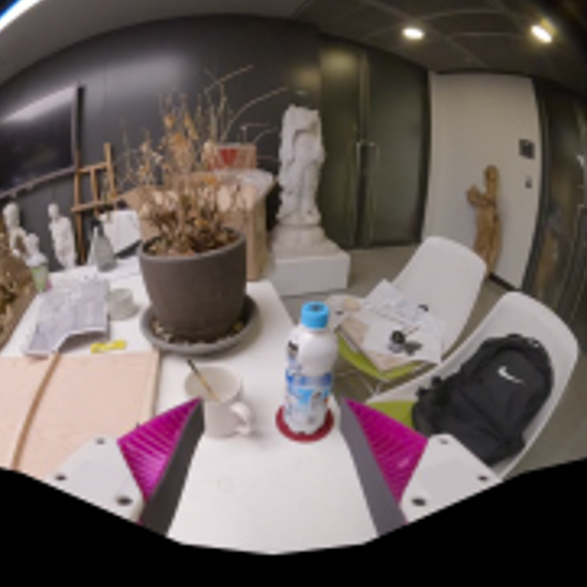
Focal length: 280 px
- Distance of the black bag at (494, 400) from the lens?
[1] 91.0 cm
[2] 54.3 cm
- 2
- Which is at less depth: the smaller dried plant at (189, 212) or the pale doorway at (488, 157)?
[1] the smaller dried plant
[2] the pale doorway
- 1
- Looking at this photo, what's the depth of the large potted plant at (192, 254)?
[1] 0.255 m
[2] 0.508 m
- 2
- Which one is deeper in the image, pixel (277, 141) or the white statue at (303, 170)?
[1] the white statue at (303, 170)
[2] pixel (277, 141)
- 2
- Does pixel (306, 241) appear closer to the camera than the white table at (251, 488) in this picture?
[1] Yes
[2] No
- 2
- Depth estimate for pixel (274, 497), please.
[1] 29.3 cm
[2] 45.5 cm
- 1
